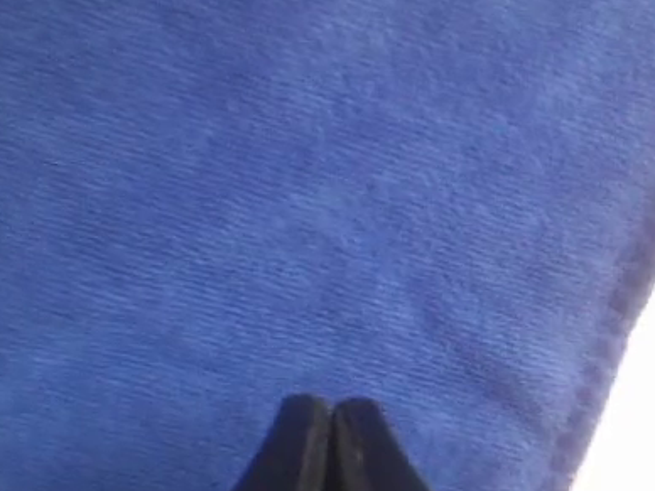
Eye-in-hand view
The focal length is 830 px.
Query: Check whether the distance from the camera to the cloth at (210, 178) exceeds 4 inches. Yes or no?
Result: Yes.
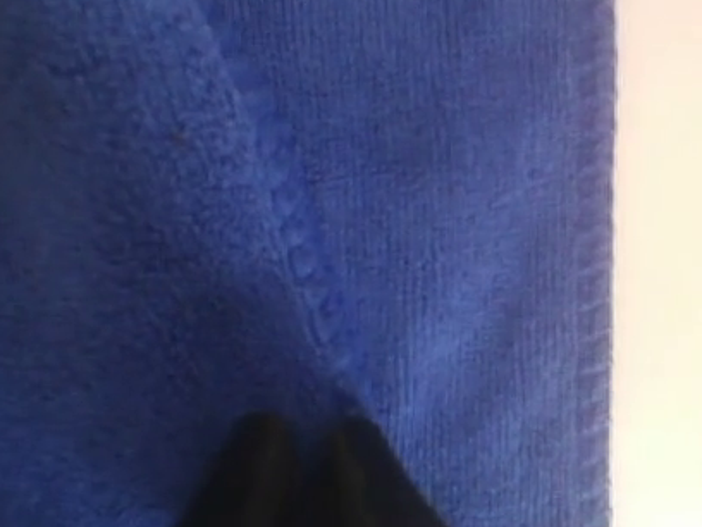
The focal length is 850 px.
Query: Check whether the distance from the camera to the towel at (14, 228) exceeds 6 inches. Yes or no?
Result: No.
